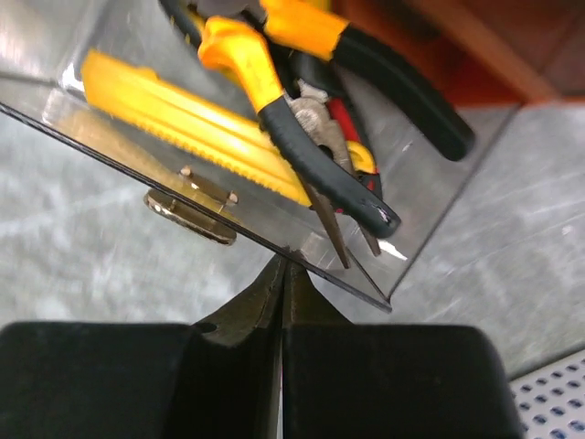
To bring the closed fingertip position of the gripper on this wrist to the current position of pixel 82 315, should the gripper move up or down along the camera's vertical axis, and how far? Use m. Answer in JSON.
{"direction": "down", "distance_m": 0.033}

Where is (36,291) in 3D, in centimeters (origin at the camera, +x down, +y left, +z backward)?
(3.7, 13.4, -18.0)

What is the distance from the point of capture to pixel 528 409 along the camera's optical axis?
0.688ft

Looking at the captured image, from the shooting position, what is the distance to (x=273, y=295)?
0.097 m

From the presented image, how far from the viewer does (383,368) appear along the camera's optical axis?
31mm

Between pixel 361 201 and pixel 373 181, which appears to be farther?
pixel 373 181

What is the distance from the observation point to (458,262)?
0.710 feet

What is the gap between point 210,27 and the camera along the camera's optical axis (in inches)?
4.80

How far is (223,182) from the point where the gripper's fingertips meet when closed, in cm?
5.6

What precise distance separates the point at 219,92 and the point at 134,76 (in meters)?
0.042

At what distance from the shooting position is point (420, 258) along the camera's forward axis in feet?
0.694

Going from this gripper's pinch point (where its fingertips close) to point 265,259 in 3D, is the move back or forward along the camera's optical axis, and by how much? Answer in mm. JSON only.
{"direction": "forward", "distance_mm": 47}

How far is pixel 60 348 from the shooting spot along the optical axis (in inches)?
1.27

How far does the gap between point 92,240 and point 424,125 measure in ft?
0.533

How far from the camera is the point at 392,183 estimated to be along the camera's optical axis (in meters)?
0.197

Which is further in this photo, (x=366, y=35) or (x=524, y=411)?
(x=524, y=411)

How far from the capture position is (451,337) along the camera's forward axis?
33 millimetres

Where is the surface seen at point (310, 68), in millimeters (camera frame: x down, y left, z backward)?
(-54, -4, -129)

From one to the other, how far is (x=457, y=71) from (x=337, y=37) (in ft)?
0.288

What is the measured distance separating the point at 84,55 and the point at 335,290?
171 millimetres

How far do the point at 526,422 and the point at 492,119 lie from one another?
0.564ft

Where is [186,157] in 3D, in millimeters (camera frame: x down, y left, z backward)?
(-29, 54, -172)

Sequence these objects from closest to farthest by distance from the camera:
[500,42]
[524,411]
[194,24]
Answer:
[500,42], [194,24], [524,411]

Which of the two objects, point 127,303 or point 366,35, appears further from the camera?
point 127,303

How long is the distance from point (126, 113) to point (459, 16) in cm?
12.2

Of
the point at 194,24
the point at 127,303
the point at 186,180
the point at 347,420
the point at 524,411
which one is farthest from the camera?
the point at 524,411

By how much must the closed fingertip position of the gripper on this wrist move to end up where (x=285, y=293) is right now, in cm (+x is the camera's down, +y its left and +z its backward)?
(0.3, -0.1, 4.8)
